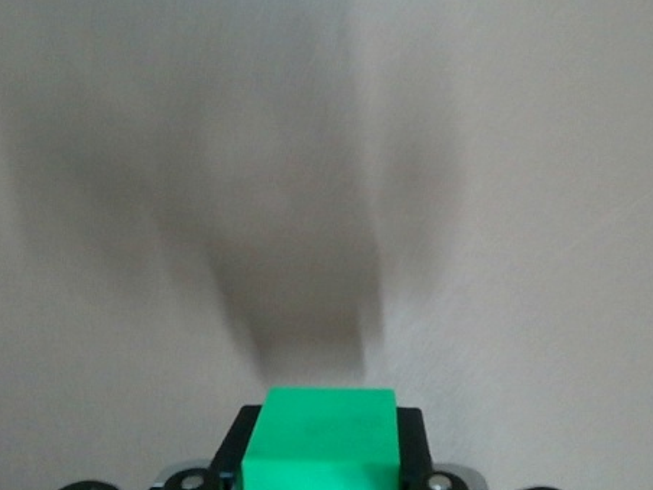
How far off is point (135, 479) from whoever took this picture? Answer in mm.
~210 mm.

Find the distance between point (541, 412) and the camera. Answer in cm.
~20.2 cm.

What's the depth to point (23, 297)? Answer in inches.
~7.4 in.

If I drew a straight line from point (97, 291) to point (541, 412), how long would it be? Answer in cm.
~16.2 cm.

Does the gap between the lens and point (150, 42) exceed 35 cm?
No.

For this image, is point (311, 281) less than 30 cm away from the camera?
Yes.

